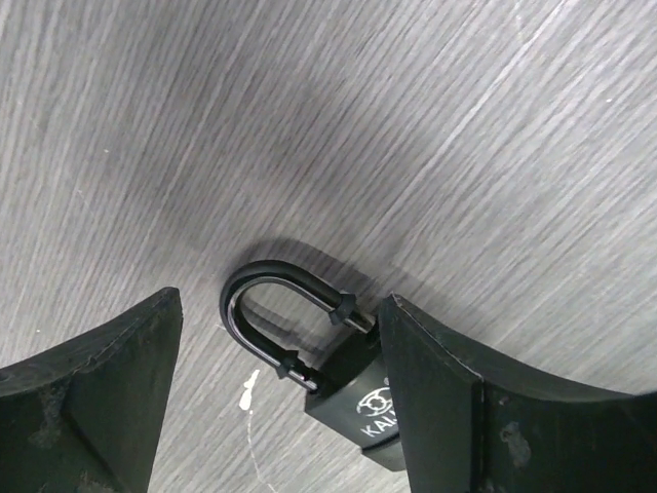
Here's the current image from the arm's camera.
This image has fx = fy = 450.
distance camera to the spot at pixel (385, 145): 14.1 centimetres
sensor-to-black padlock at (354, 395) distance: 16.1 centimetres
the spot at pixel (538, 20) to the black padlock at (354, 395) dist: 13.0 centimetres
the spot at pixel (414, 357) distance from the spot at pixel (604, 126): 9.2 centimetres
